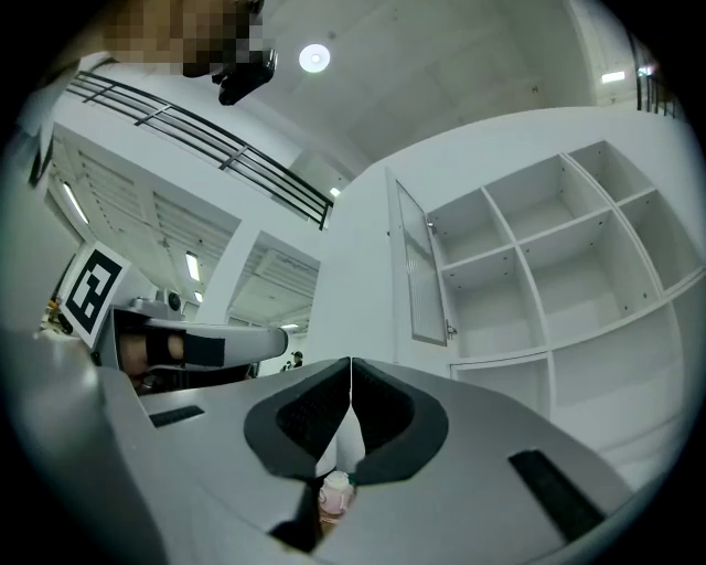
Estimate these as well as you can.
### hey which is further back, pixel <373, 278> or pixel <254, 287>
Pixel <254, 287>

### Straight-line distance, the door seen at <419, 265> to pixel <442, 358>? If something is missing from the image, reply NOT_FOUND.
25.5 cm

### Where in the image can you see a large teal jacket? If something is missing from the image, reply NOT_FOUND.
NOT_FOUND

